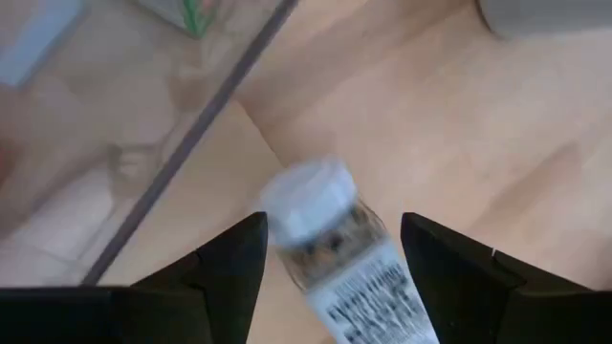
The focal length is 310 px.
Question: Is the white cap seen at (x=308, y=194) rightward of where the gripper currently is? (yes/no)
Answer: no

